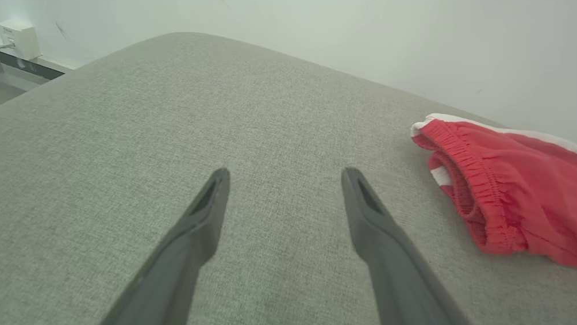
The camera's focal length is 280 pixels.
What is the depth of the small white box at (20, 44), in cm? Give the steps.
True size ≈ 10.6 cm
Endpoints: (13, 20), (25, 59)
Size in the image = sqrt((25 - 13)^2 + (59 - 20)^2) = 41 px
Distance from the camera = focal length * true size / size in the image = 280 * 10.6 / 41 = 72.4 cm
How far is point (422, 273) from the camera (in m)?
0.065
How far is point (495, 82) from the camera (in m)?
0.535
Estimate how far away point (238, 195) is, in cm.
20.2
